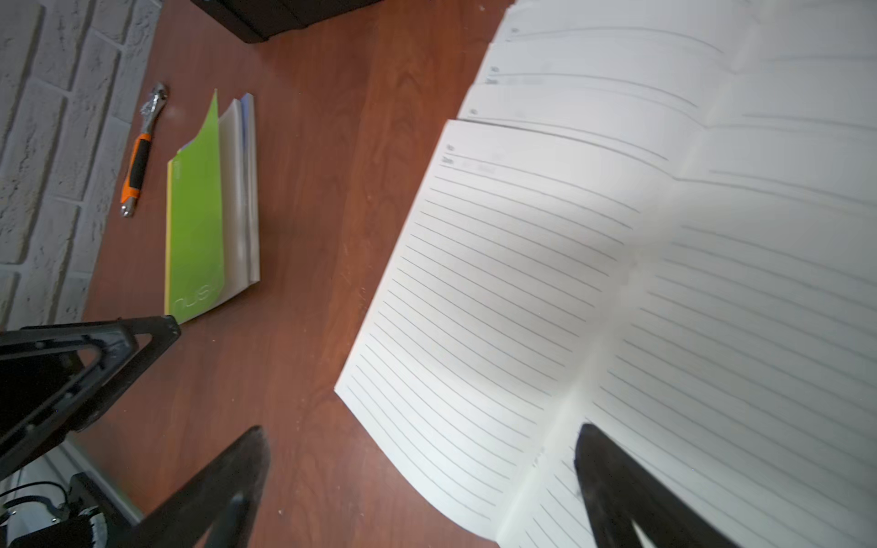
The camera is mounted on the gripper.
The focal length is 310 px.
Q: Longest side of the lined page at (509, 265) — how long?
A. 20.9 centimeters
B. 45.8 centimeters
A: A
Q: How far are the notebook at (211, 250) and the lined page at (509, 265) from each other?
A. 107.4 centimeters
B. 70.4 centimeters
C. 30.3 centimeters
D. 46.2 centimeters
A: C
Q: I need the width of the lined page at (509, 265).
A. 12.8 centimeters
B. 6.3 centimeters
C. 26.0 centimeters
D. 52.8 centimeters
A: A
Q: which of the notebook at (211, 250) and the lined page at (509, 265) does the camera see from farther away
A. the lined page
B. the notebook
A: B
